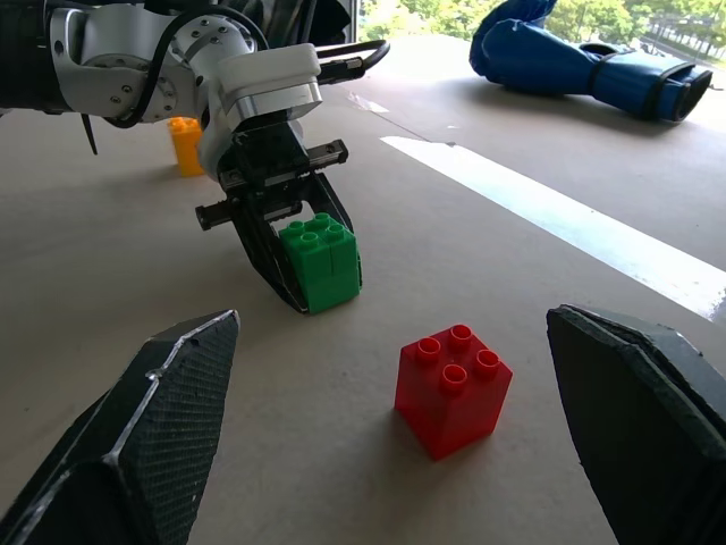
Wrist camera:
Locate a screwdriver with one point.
not in frame
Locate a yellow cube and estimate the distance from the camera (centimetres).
column 184, row 147, 35 cm
